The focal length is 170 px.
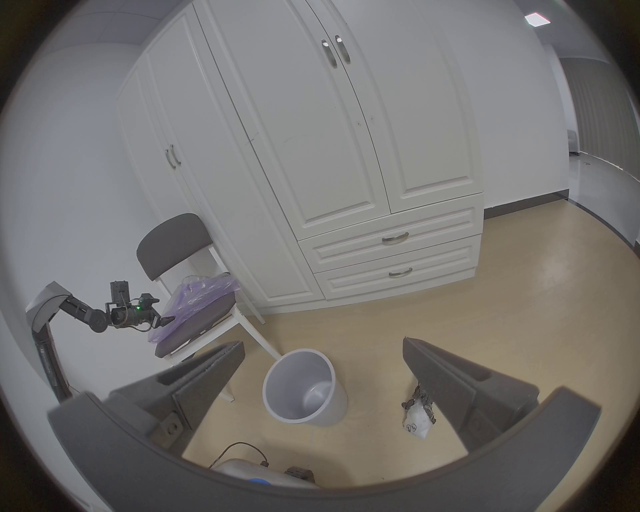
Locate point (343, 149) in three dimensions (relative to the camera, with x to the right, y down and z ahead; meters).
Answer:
(0.080, -0.357, 0.519)

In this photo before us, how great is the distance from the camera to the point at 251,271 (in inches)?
34.83

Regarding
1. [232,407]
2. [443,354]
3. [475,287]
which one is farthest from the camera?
[475,287]

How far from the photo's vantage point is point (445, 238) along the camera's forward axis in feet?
2.04

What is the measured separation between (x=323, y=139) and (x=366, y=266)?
53.5cm

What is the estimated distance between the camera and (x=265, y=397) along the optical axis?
15.85 inches

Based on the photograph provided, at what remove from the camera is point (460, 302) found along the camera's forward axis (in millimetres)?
647

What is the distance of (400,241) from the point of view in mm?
663

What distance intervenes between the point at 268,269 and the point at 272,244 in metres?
0.15

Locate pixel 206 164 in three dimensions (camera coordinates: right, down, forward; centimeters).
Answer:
(-48.2, -38.8, 59.8)

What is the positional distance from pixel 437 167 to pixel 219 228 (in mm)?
957

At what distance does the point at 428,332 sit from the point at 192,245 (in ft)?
3.71

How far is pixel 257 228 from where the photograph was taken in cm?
73.6

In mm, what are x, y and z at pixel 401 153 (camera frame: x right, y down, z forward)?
(271, -344, 494)

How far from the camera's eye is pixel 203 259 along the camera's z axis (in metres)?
0.89

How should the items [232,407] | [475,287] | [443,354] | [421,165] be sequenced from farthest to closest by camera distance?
[475,287], [232,407], [421,165], [443,354]

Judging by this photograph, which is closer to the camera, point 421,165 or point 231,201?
point 421,165

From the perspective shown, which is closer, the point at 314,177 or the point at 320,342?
the point at 314,177

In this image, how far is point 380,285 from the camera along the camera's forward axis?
2.649 ft

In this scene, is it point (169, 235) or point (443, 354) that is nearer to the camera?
point (443, 354)

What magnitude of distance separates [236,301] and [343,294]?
0.70 m

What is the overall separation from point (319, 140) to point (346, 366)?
85.5 cm

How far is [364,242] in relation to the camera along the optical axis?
0.69 metres
